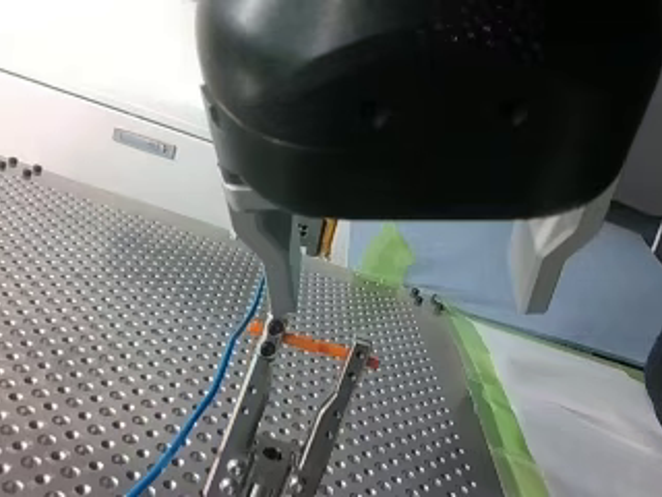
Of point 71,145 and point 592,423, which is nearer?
point 592,423

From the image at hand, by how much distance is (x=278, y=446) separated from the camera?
0.193 m

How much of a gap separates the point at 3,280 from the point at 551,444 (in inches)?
18.88

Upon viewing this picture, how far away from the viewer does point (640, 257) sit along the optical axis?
1218 mm

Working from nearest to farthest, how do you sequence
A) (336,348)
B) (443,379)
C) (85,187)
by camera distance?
(336,348), (443,379), (85,187)

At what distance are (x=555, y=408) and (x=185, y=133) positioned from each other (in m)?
0.895

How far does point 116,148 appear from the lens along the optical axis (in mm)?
1252

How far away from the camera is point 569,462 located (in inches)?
20.99

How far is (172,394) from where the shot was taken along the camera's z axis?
0.427m

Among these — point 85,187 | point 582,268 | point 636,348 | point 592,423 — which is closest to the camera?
point 592,423

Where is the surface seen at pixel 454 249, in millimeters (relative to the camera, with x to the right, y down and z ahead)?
(193, 2, 977)

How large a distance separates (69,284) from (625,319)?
82.7 cm

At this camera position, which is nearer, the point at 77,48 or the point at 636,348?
the point at 636,348

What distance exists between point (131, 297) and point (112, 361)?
0.111 m

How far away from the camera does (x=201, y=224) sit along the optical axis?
2.667ft

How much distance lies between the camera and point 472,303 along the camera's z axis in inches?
35.07

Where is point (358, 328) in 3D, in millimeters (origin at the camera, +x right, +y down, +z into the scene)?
(29, 83, 654)

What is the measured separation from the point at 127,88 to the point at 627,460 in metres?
1.061

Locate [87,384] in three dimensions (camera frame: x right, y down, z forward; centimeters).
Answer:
(-15.5, 8.7, 40.9)

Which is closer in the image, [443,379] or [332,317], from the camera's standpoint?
[443,379]

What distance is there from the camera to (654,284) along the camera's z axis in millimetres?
1131

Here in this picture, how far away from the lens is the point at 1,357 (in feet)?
1.334

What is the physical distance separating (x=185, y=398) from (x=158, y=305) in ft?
0.457
